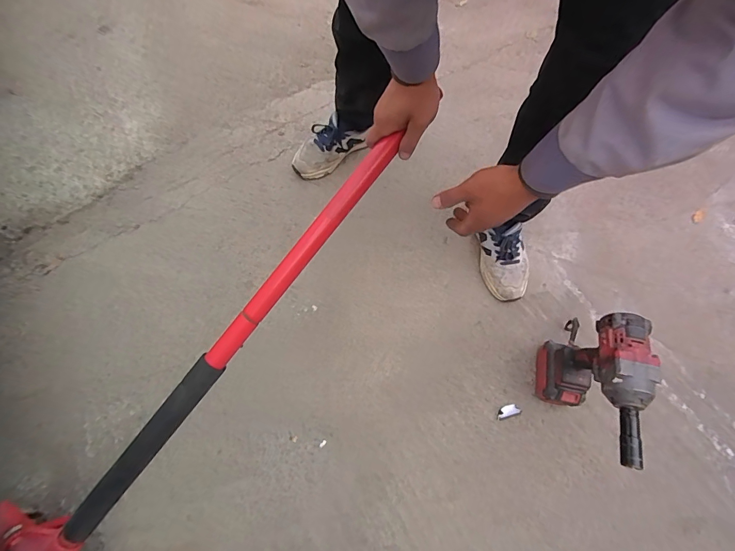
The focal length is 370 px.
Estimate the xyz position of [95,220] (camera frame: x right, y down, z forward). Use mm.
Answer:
(-719, -145, 990)

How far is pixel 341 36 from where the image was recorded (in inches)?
28.16

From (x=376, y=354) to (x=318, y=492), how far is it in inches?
11.55

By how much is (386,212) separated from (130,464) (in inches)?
28.44

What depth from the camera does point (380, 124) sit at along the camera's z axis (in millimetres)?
533

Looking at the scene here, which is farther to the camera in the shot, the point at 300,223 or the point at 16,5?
the point at 16,5

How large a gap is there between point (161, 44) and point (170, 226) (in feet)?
2.31

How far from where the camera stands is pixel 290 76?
3.875 ft

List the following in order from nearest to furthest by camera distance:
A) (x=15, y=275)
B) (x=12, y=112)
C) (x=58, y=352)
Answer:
(x=58, y=352) < (x=15, y=275) < (x=12, y=112)

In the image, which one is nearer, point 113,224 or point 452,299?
point 452,299

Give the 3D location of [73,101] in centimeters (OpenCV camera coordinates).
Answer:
(-88.4, -52.2, 112.6)

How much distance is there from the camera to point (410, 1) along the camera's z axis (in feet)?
1.26

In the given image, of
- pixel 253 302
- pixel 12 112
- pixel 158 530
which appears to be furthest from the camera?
pixel 12 112

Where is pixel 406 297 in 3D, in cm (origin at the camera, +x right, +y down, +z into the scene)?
(9.2, 5.3, 88.3)

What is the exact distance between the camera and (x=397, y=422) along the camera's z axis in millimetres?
780

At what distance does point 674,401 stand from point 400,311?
2.047 ft

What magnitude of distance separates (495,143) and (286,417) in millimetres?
899

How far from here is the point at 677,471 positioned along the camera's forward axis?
763 mm

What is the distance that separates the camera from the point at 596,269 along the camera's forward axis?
3.038 feet

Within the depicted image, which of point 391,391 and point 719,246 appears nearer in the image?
point 391,391

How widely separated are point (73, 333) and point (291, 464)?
22.74 inches

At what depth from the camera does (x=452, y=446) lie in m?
0.77

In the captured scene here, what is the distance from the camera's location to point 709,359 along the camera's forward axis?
2.719 feet
